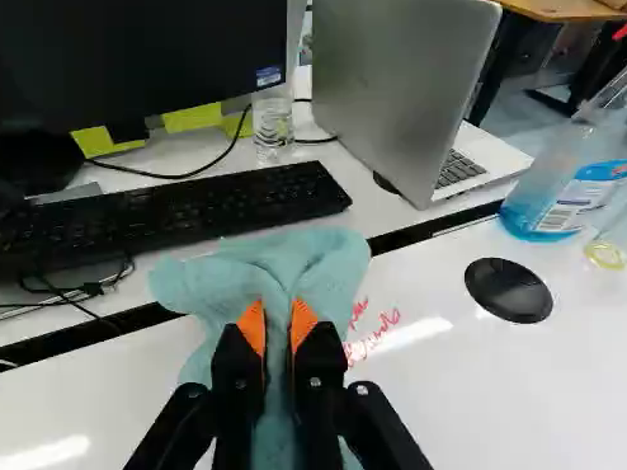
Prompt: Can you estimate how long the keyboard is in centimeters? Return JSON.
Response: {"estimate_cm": 42.5}

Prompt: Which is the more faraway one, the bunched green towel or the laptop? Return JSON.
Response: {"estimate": "laptop"}

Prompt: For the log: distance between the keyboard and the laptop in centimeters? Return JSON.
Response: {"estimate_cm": 31.6}

